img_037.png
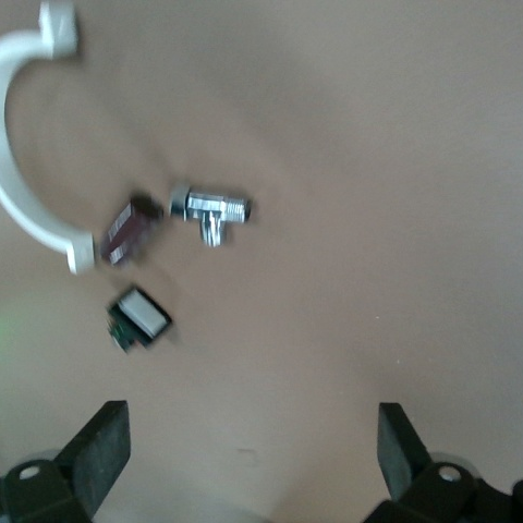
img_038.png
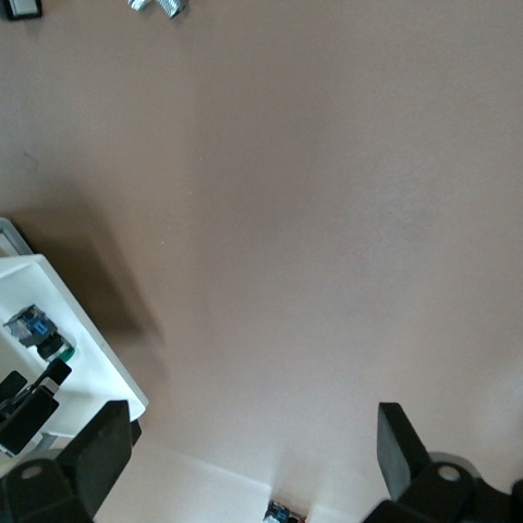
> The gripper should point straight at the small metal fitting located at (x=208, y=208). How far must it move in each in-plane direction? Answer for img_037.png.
left 1.6 inches and up 3.6 inches
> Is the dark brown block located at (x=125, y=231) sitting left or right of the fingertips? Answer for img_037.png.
left
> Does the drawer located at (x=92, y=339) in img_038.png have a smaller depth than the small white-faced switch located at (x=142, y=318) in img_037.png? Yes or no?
no
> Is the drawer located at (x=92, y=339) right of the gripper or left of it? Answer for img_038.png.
left
